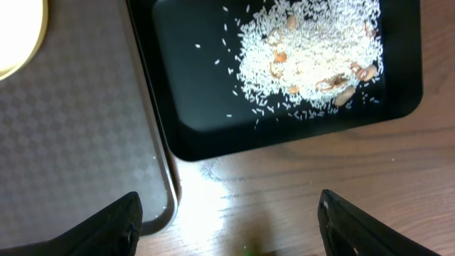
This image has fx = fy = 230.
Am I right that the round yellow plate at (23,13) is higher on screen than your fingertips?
Yes.

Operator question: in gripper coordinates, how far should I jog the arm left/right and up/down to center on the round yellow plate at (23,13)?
The sideways and vertical offset from the gripper's axis to the round yellow plate at (23,13) is 21.9 centimeters left and 8.0 centimeters up.

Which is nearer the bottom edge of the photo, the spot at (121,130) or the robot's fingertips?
The robot's fingertips are closer to the bottom edge than the spot at (121,130).

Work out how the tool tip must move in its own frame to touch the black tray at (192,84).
To get to the black tray at (192,84): 4.0 centimeters left, 0.5 centimeters up and 19.3 centimeters forward.

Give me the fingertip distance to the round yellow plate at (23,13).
Estimated at 30.8 centimeters.

